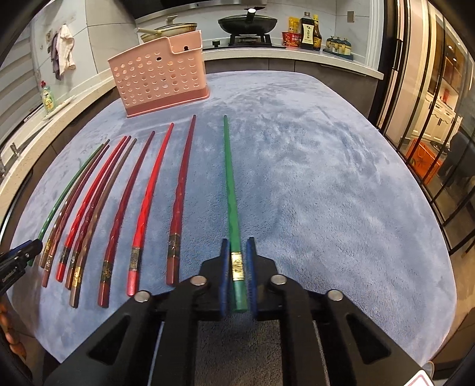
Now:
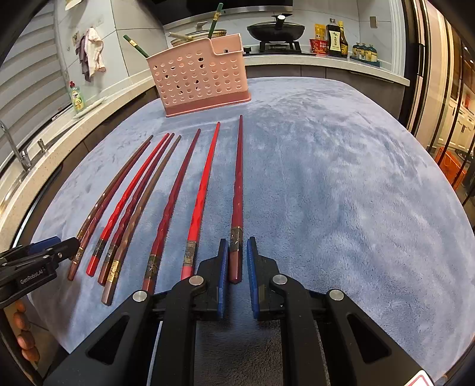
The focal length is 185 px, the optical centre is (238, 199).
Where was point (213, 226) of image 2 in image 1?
[156, 232]
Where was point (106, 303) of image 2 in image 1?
[73, 306]
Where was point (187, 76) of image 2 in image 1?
[145, 76]
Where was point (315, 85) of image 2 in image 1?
[278, 79]
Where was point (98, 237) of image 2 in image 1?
[63, 244]
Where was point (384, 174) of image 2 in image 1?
[335, 173]
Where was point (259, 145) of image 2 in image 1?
[206, 146]
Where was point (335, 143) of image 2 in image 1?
[285, 141]
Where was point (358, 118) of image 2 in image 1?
[316, 113]
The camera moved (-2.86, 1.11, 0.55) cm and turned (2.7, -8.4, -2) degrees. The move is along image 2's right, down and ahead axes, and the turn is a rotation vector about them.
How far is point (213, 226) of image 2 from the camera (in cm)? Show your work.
Match in image 1: (156, 232)
Lens distortion: too large to triangulate
Depth ≈ 14.0 cm
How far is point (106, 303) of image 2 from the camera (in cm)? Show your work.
Match in image 1: (73, 306)
Lens distortion: too large to triangulate
Depth ≈ 9.9 cm
